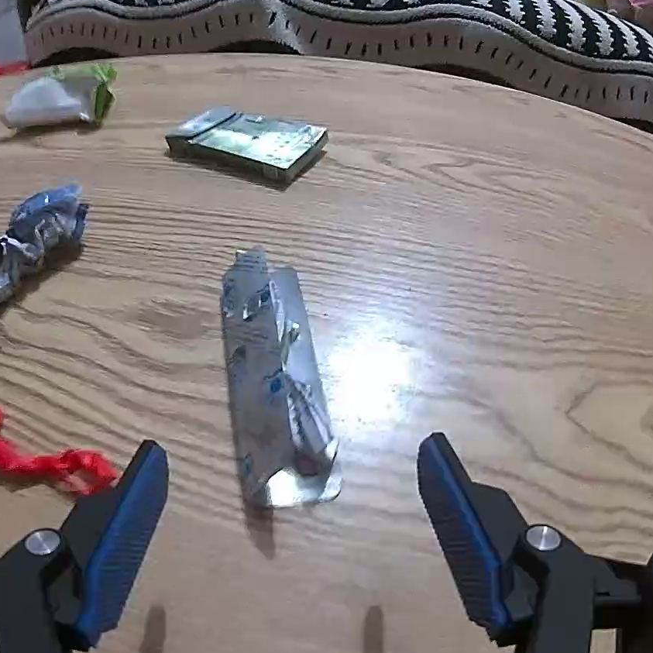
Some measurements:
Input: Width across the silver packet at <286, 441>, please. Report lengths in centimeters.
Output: 3.5 cm.
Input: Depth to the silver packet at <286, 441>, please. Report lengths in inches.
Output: 5.9 in.
